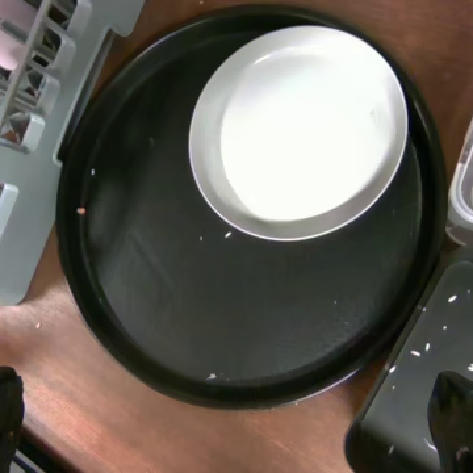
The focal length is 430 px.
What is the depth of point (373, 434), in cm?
33.5
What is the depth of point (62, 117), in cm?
42.4
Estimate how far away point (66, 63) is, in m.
0.408
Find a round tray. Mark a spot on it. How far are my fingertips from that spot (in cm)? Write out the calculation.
Where the fingertips would meet: at (222, 392), depth ≈ 9.5 cm
Round tray: at (243, 319), depth ≈ 38.3 cm
Forward = object depth − fingertip depth = 38.3 − 9.5 = 28.8 cm
Right of the fingertips ≈ 1.8 cm
Down from the fingertips ≈ 4.1 cm
Distance = √(forward² + right² + down²) = √(28.8² + 1.8² + 4.1²) = 29.1 cm
